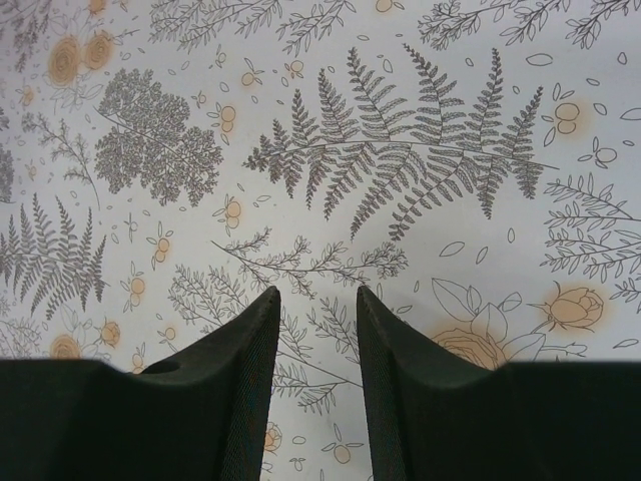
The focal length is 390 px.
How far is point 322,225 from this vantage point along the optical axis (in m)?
0.214

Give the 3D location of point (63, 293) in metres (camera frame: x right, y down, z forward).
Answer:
(-0.201, 0.038, 0.304)

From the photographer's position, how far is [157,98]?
0.879 ft

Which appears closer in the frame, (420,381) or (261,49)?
(420,381)

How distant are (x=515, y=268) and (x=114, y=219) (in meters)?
0.260

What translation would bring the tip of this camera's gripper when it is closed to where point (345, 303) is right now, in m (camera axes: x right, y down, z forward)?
(0.014, 0.011, 0.057)

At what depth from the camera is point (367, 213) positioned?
20.3cm

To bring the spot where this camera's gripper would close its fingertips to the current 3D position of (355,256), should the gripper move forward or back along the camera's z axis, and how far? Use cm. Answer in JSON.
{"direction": "forward", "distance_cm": 5.6}

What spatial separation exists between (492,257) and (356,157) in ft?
0.274

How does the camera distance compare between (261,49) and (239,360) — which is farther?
(261,49)

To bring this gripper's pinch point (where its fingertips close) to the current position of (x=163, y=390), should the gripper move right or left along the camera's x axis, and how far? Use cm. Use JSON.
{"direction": "left", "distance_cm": 1.6}

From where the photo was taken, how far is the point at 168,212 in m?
0.260

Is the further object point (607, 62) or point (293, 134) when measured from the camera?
point (293, 134)

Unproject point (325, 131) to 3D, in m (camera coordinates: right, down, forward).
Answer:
(0.002, -0.062, 0.215)

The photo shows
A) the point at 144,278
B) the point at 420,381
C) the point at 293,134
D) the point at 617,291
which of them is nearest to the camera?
the point at 420,381

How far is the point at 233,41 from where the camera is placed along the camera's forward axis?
0.242 metres

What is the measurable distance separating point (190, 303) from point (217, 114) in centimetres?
12.0

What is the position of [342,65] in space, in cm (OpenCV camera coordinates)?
(1.1, -9.7, 21.2)

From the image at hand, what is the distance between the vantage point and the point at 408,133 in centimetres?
19.5

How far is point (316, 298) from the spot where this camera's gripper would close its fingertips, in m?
0.065

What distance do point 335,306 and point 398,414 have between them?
14.4cm

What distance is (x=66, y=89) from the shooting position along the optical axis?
12.24 inches

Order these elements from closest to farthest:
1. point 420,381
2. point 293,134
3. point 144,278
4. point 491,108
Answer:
point 420,381 < point 491,108 < point 293,134 < point 144,278

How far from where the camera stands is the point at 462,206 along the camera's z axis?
0.184 meters

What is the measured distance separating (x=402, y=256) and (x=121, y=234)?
0.201 meters

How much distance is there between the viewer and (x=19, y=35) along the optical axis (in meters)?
0.340

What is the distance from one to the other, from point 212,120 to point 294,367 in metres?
0.158
